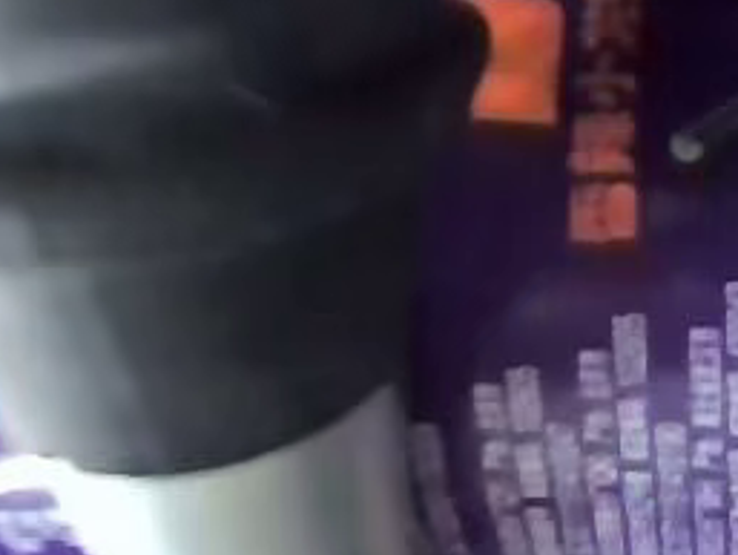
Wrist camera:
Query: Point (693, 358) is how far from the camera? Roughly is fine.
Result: 7cm
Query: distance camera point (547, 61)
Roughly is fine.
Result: 7cm
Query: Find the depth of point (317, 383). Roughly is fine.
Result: 6cm
